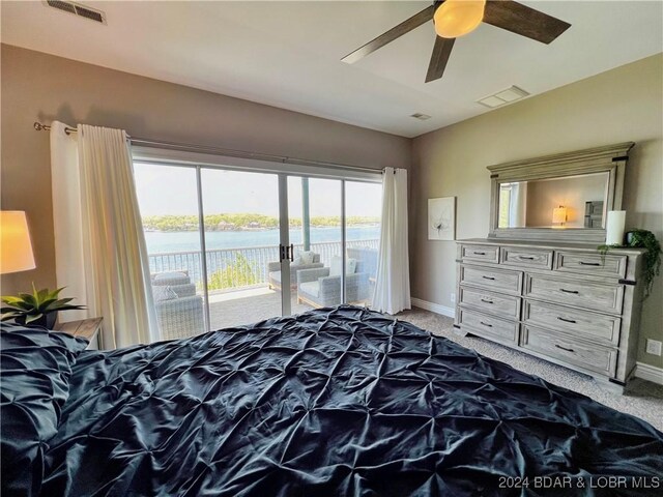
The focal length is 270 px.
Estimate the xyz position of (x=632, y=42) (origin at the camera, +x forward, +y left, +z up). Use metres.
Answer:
(2.07, -2.30, 1.57)

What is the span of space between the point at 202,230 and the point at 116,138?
42.0 inches

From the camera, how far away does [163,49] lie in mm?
2137

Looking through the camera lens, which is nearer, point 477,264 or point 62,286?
point 62,286

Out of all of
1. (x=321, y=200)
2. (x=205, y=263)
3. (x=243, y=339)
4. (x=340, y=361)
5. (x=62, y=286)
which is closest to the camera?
(x=340, y=361)

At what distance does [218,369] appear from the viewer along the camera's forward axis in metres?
1.36

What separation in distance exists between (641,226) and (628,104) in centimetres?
108

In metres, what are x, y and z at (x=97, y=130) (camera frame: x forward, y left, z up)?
(2.24, 1.93, 0.97)

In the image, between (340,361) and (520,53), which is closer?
(340,361)

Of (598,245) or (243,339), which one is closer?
(243,339)

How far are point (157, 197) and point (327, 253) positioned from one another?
85.3 inches

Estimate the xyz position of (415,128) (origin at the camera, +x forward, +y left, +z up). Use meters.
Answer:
(4.02, -1.25, 1.77)

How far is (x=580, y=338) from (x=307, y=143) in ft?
11.3

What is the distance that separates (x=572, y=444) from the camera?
848mm

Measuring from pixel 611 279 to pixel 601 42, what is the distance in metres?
1.83

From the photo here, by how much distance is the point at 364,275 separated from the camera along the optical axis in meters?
4.25

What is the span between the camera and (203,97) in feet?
9.12

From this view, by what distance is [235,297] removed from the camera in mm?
3312

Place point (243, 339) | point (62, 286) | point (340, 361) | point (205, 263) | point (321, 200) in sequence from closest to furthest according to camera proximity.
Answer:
1. point (340, 361)
2. point (243, 339)
3. point (62, 286)
4. point (205, 263)
5. point (321, 200)

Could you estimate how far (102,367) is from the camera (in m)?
1.33

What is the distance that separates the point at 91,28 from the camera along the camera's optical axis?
1902 mm

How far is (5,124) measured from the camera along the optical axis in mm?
2059

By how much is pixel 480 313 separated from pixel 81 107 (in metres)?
4.35
